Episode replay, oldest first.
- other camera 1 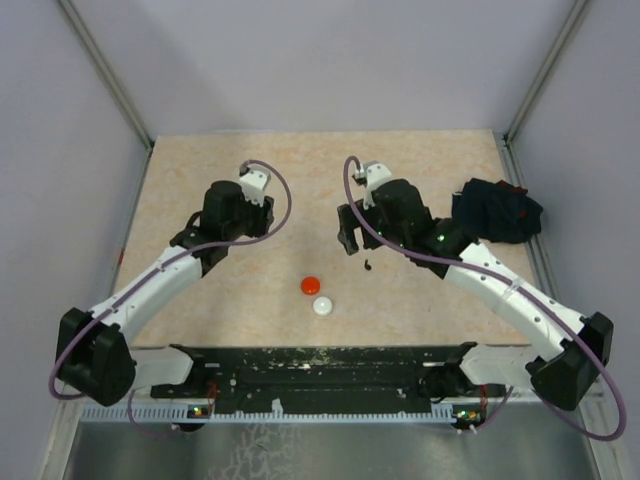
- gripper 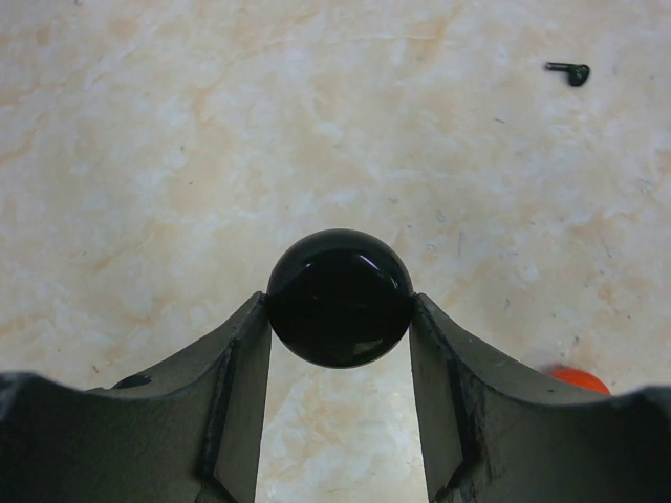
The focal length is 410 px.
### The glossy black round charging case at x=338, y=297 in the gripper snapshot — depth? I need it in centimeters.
12.7

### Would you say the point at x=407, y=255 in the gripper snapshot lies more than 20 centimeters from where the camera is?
yes

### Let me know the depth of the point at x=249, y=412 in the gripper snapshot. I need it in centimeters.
10.6

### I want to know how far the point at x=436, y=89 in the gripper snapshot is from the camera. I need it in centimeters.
32.9

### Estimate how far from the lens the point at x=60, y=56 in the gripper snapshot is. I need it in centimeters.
36.1

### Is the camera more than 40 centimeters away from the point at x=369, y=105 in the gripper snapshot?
no

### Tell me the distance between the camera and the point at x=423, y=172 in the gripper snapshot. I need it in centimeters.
31.9

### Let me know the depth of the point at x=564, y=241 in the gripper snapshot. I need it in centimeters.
30.2

